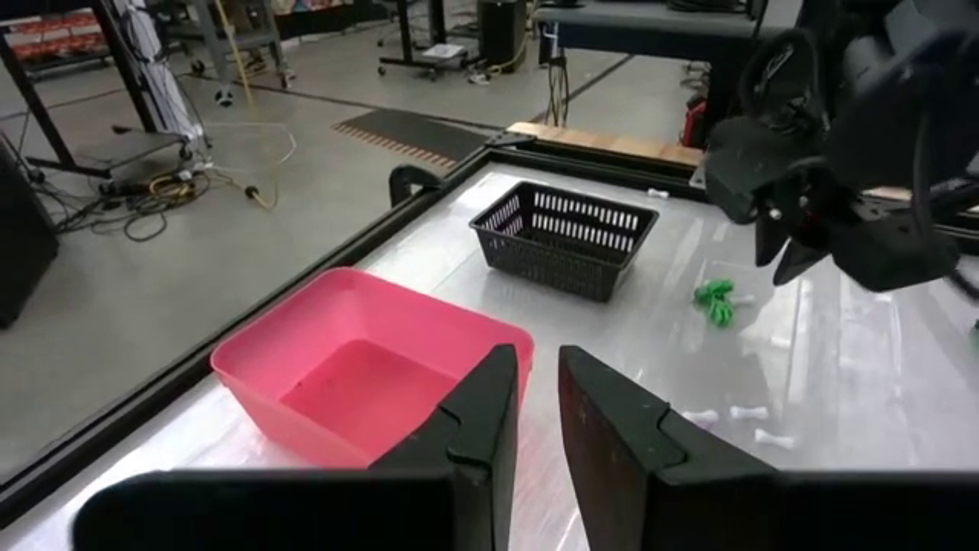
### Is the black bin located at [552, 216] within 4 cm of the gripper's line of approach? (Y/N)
N.

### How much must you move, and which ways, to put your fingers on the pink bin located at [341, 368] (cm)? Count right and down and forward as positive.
(-13.3, 14.6, 25.1)

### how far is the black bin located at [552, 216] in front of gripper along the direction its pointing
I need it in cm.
43.4

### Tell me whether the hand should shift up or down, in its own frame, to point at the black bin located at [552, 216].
down

